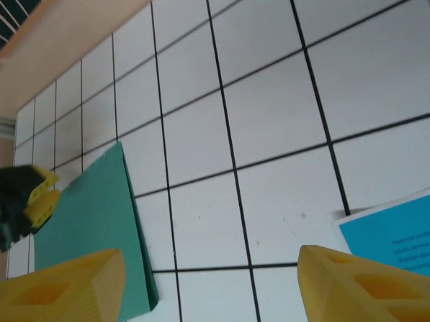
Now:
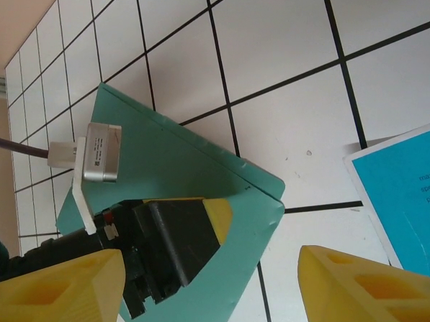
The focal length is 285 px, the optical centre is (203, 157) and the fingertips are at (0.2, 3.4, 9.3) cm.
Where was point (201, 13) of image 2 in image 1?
[215, 90]
